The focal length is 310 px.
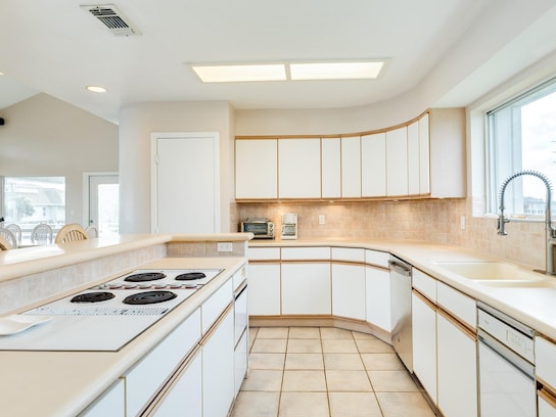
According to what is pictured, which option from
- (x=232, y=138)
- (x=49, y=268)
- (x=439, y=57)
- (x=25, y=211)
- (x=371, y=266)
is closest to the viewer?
(x=49, y=268)

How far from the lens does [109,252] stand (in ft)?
5.22

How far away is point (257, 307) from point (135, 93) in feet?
8.36

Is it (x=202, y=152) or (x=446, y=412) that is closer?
(x=446, y=412)

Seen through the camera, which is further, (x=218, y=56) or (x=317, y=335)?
(x=317, y=335)

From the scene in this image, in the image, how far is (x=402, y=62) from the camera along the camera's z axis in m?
2.45

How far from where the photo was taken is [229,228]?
135 inches

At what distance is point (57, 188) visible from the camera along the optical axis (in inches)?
252

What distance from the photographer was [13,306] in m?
1.18

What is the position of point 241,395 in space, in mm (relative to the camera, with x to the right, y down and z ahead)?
(-242, 1269, 2117)

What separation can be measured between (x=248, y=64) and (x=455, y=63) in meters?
1.57

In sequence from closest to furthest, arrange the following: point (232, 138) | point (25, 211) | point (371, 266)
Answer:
point (371, 266) → point (232, 138) → point (25, 211)

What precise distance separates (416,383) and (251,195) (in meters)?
2.40

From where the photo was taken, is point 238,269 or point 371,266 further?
point 371,266

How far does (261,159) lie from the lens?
3612 millimetres

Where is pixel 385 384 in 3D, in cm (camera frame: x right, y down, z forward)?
(78, 127, 218)

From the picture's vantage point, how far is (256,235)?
360 centimetres

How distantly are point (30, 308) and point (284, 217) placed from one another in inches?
105

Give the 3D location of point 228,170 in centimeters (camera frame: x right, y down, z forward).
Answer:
(-54, -43, 342)

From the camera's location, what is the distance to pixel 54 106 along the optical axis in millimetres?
6409

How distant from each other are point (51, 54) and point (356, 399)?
3349 mm

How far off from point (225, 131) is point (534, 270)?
2924 millimetres

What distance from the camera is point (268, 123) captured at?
3.66 meters
